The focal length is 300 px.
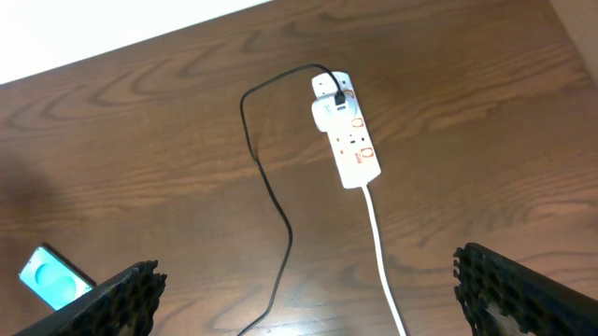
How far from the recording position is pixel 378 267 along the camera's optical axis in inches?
18.63

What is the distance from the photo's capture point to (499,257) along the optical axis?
0.07 metres

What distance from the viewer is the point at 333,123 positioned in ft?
1.60

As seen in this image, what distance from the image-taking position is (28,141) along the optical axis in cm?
62.2

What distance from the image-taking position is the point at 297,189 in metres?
0.52

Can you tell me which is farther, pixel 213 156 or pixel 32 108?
pixel 32 108

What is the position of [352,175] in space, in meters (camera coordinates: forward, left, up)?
(0.487, -0.091, -0.015)

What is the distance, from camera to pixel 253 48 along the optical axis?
0.59 meters

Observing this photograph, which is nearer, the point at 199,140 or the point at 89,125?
the point at 199,140

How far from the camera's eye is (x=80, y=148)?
600 mm

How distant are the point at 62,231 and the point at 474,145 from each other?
0.75 meters

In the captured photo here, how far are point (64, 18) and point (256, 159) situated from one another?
1.403 feet

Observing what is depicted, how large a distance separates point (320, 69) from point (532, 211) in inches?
16.36

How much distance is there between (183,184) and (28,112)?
402 mm

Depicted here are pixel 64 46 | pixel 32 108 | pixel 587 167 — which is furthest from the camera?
pixel 32 108

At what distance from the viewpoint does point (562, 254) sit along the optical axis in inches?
17.36

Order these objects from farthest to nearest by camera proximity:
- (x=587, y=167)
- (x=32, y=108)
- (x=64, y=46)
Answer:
1. (x=32, y=108)
2. (x=64, y=46)
3. (x=587, y=167)

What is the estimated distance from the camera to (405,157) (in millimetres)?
506

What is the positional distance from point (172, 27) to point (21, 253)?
526mm

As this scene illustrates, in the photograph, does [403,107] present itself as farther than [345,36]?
No

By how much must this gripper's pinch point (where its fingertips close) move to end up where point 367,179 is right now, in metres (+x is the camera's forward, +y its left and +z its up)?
(0.386, -0.113, 0.014)

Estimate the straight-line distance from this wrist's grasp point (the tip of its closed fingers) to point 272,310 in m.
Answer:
0.44

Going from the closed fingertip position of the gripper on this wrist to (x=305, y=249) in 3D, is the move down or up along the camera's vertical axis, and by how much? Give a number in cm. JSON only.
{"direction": "down", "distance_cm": 10.1}

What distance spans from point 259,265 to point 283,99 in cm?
29.7

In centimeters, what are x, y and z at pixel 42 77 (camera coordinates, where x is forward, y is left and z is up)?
(65.3, 55.2, 19.5)

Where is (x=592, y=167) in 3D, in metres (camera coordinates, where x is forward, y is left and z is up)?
(0.461, -0.455, -0.001)

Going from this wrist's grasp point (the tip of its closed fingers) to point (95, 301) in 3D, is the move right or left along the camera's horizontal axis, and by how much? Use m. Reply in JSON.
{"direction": "left", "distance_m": 0.047}
